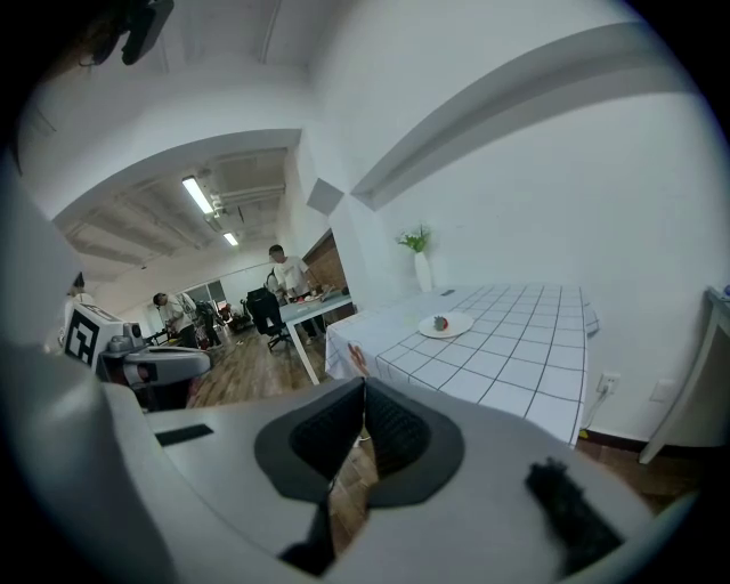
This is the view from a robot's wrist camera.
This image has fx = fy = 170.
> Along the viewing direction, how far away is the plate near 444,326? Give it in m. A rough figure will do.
Approximately 0.4 m.
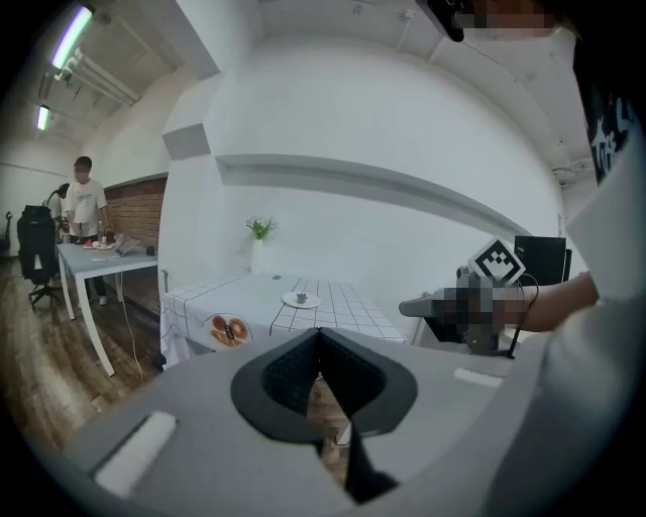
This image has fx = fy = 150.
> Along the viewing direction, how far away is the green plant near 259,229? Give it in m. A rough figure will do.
Approximately 0.8 m.
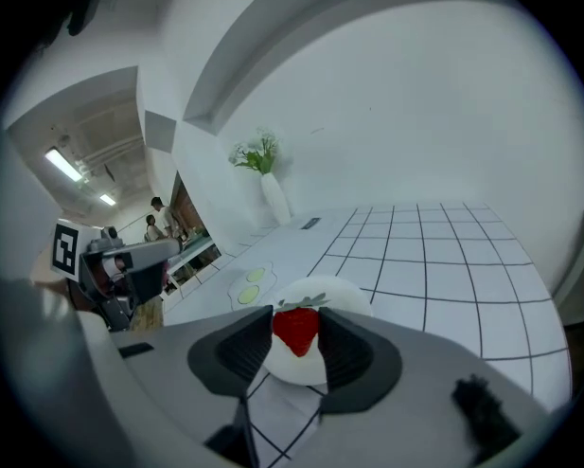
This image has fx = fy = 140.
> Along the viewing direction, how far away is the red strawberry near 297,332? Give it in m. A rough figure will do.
Approximately 0.1 m.
